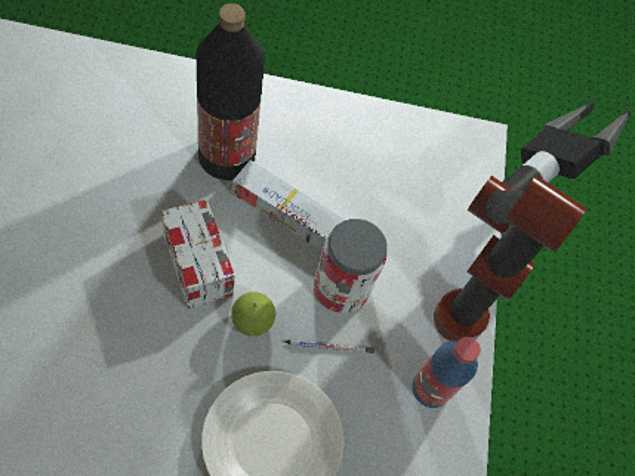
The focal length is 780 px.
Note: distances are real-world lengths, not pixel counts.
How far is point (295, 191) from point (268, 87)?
0.224 meters

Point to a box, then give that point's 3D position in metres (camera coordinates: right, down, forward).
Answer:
(284, 204), at (-0.047, -0.048, 1.137)

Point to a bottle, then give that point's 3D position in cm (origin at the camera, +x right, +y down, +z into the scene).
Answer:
(228, 95), at (-11.4, -18.3, 100.4)

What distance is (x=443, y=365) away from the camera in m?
0.956

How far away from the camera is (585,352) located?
2.177m

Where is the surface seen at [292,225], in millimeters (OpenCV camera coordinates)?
(-37, -18, 1145)

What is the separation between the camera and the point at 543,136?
1119mm

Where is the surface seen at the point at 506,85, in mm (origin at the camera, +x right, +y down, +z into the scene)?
(626, -505, 2583)

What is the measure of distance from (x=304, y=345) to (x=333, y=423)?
0.119 m

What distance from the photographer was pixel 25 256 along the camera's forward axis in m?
1.093

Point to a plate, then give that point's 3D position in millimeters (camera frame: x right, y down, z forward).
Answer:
[273,441], at (-58, 268, 1015)

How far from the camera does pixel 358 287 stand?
40.48 inches

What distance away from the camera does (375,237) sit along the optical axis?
1.013 m

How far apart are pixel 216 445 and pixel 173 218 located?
0.312 metres

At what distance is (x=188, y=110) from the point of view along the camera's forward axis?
4.065 feet

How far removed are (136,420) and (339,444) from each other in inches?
10.51

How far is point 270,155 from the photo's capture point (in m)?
1.220
